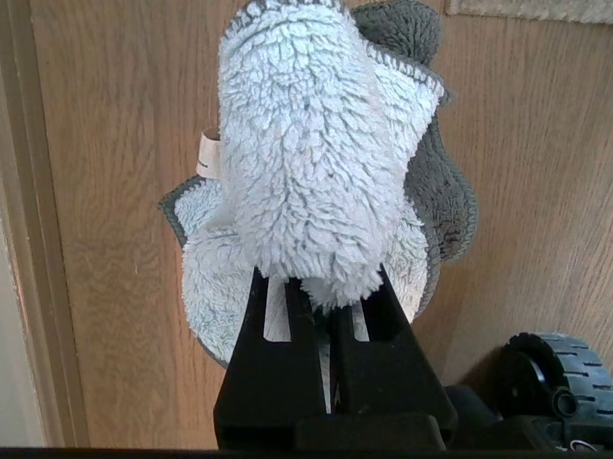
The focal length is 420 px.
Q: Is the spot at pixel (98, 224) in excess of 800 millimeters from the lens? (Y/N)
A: N
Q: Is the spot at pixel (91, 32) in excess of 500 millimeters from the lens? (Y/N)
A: N
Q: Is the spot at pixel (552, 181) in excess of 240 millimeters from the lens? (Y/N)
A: Y
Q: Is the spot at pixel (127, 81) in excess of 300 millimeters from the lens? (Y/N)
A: Y
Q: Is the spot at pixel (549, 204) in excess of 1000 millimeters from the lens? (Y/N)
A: N
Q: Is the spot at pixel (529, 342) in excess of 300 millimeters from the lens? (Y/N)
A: Y
